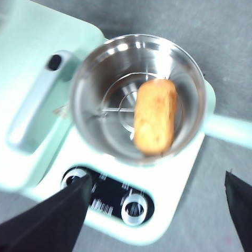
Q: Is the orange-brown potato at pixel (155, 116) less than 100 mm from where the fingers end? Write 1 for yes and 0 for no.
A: 0
